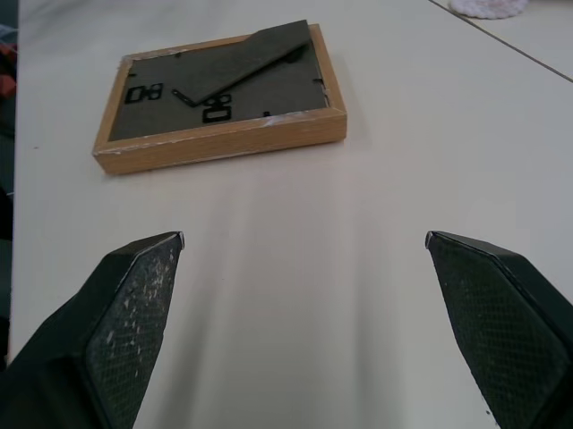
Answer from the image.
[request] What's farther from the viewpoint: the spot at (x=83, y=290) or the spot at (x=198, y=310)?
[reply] spot at (x=198, y=310)
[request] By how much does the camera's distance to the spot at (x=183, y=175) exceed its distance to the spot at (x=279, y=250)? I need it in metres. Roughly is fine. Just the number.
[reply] 0.04
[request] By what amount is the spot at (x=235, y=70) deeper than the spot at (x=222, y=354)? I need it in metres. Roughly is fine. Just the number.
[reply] 0.08
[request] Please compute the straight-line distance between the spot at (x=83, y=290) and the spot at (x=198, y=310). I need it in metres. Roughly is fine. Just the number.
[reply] 0.11
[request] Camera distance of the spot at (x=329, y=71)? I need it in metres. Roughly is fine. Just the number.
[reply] 0.24
